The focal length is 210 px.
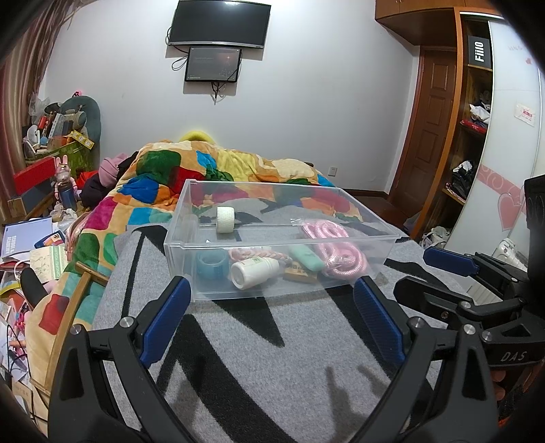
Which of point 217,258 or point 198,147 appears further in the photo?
point 198,147

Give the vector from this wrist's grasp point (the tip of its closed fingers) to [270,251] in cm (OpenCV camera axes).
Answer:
(-0.1, -0.8, 4.9)

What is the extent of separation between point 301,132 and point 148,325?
1.897 m

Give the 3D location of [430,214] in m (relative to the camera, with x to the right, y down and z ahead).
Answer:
(1.137, -0.043, 1.200)

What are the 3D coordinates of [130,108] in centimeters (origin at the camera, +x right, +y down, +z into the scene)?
(-112.1, -88.5, 119.7)

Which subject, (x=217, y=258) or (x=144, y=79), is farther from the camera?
(x=144, y=79)

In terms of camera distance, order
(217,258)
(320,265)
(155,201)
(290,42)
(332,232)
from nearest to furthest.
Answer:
1. (217,258)
2. (320,265)
3. (332,232)
4. (155,201)
5. (290,42)

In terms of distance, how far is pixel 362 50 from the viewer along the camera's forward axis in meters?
1.367

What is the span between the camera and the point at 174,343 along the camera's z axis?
0.471ft

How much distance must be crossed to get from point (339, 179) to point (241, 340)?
2.182 meters

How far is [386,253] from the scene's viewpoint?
0.234m

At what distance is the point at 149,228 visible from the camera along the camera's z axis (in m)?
0.286

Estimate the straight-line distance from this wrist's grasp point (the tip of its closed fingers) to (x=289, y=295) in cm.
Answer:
10.0

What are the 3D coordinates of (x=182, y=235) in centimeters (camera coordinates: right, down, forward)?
(-9.1, 1.6, 19.8)

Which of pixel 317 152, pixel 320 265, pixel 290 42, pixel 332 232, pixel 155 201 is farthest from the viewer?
pixel 317 152

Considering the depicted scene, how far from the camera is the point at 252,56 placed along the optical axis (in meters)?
1.265

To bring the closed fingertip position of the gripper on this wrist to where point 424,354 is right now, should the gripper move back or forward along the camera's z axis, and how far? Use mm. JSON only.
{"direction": "back", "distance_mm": 85}

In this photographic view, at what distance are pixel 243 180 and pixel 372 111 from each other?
5.753 feet

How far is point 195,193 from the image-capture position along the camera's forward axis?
0.947 feet

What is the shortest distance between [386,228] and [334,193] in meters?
0.128

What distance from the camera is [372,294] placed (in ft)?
0.289

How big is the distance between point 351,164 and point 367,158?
8.96 inches

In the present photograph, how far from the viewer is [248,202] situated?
0.318 m

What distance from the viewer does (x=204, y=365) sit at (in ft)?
0.436

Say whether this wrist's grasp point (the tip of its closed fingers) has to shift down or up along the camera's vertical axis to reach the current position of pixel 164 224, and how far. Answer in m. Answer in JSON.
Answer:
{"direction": "up", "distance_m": 0.028}

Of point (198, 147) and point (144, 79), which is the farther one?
point (144, 79)

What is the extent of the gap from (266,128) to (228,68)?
610mm
